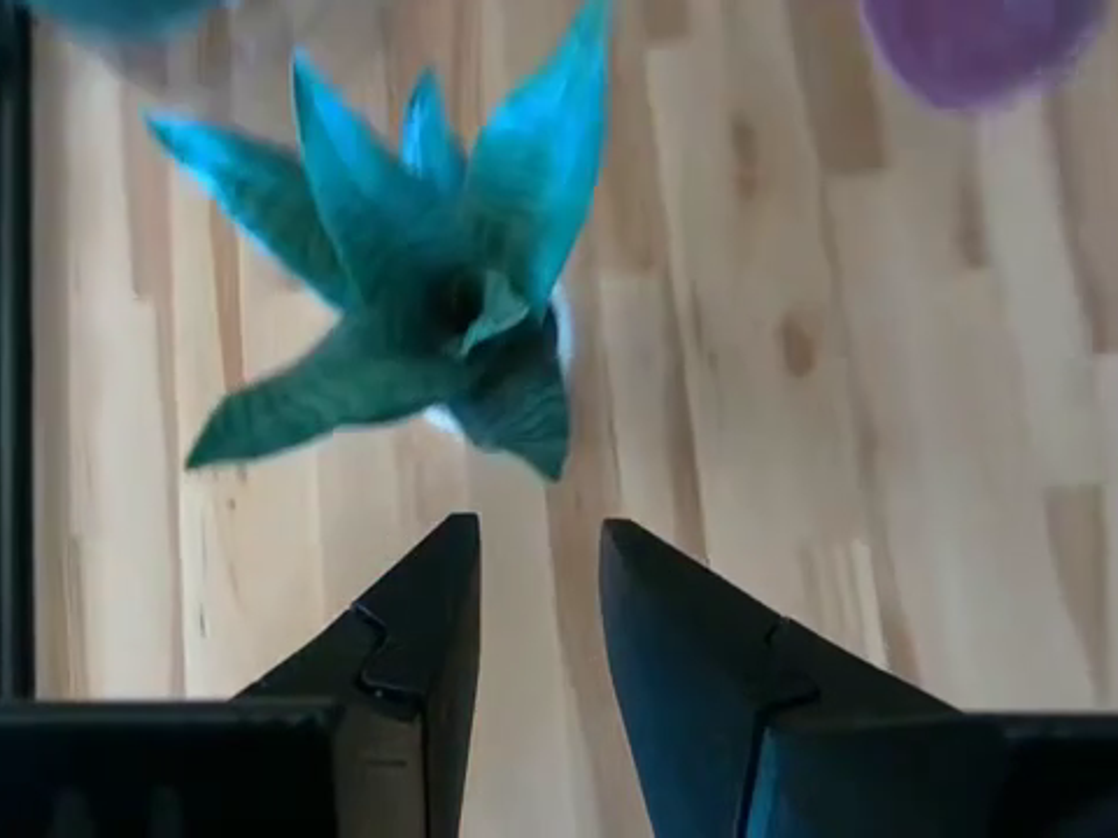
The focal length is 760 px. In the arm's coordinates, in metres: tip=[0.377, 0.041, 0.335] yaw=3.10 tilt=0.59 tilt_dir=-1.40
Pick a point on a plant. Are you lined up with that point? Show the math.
Plant: at (427, 233)
Going straight down, the gripper lands at: (588, 586)
Error right in the picture ≈ -0.056 m
Error up in the picture ≈ 0.131 m
Picture right, in the arm's axes = (cos(yaw), sin(yaw)) = (cos(3.10), sin(3.10)) = (-0.999, 0.042)
Picture up, in the arm's axes = (-sin(yaw), cos(yaw)) = (-0.042, -0.999)
Move = error right · picture right + error up · picture up = -0.056 · (-0.999, 0.042) + 0.131 · (-0.042, -0.999) = (0.050, -0.133) m
Goal = tip + move = (0.377, 0.041) + (0.050, -0.133) = (0.427, -0.092) m
Length of the move = √(0.050² + (-0.133)²) = 0.142 m
Lined up (within 0.02 m)? 0.142 ≥ 0.02, so no
